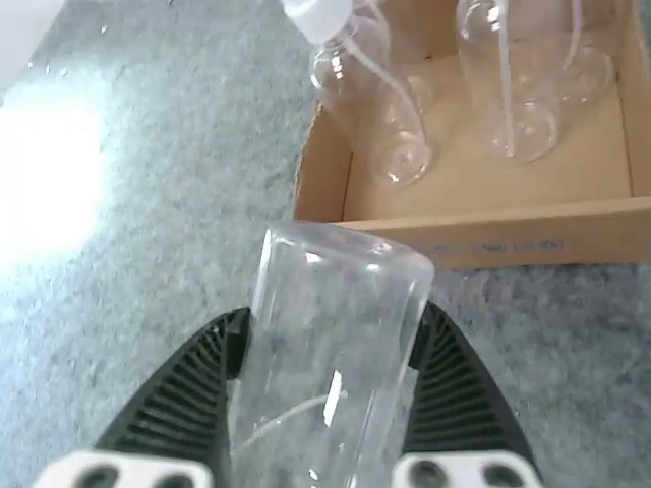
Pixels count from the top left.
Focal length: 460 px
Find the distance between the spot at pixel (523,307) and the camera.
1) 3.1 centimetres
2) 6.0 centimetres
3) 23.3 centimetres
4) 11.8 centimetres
3)
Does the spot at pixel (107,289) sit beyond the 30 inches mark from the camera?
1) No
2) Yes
1)
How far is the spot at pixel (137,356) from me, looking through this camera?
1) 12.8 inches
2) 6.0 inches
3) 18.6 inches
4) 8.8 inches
1)
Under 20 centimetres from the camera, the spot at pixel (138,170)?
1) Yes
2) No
2)
